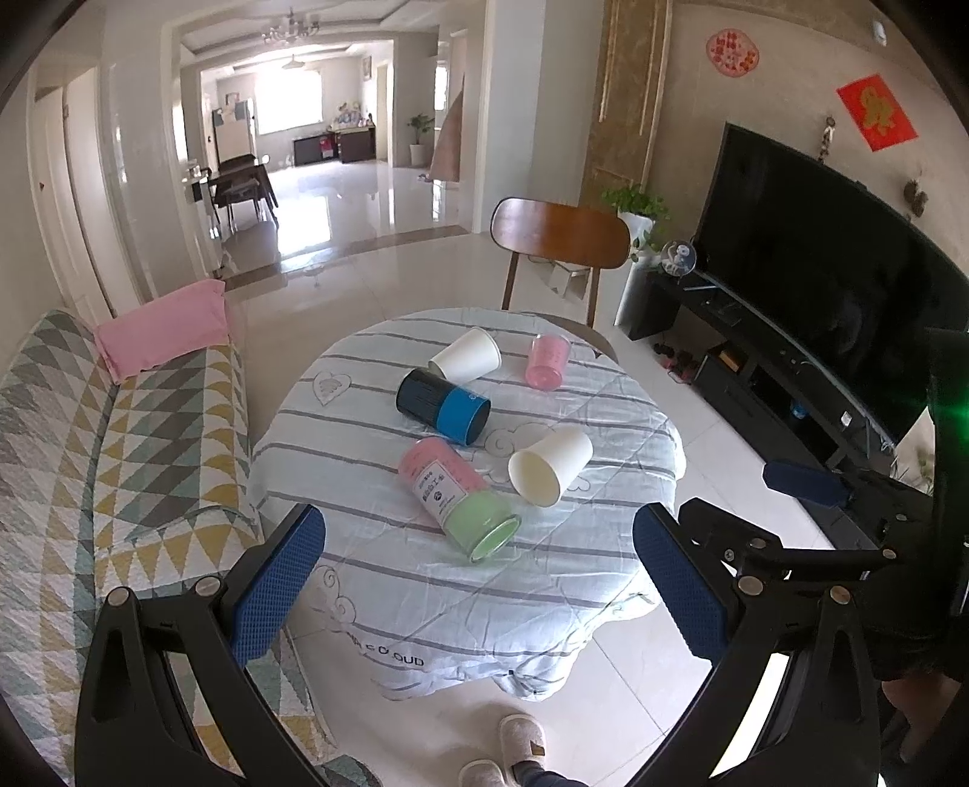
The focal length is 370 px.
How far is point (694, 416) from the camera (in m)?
1.511
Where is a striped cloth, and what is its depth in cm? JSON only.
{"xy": [424, 606], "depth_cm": 32.3}
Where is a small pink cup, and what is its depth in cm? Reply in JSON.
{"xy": [548, 361], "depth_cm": 52.1}
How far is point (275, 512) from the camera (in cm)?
39.5
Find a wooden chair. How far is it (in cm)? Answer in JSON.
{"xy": [561, 243], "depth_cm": 106.5}
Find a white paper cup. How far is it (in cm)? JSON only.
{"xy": [552, 465], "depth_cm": 37.4}
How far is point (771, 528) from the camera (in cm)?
108.3
